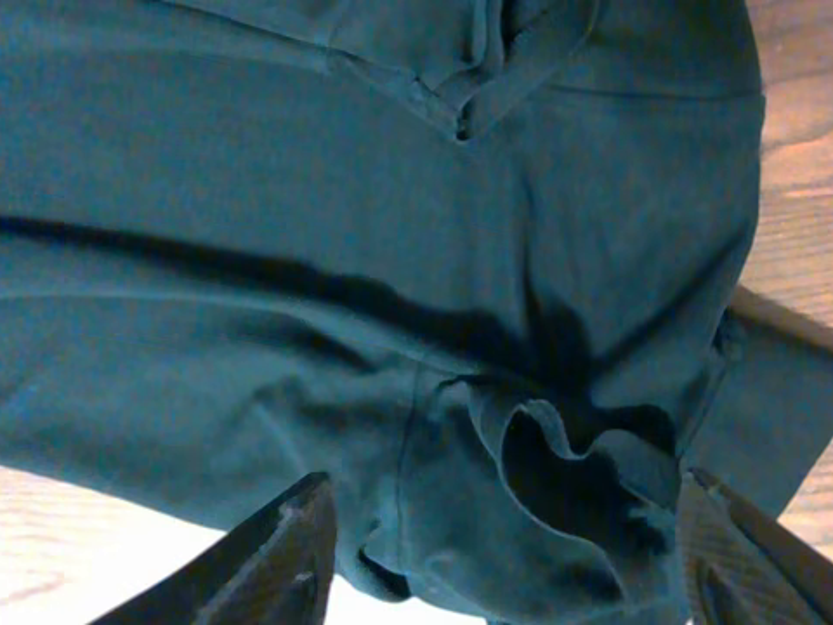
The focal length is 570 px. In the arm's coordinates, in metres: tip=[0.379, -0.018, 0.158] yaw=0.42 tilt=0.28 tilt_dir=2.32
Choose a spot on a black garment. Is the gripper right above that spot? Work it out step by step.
Black garment: at (353, 235)
Spot straight below the gripper: (538, 328)
Offset right in the picture ~ -0.087 m
Offset up in the picture ~ 0.041 m
Picture right, in the arm's axes = (cos(yaw), sin(yaw)) = (cos(0.42), sin(0.42)) = (0.913, 0.408)
Picture up, in the arm's axes = (-sin(yaw), cos(yaw)) = (-0.408, 0.913)
Move = offset right * picture right + offset up * picture up = -0.087 * (0.913, 0.408) + 0.041 * (-0.408, 0.913) = (-0.096, 0.002) m
Target = tip + move = (0.379, -0.018) + (-0.096, 0.002) = (0.283, -0.016) m
Distance to move = sqrt((-0.096)**2 + 0.002**2) = 0.096 m
Lined up (within 0.02 m)? 0.096 >= 0.02, so no
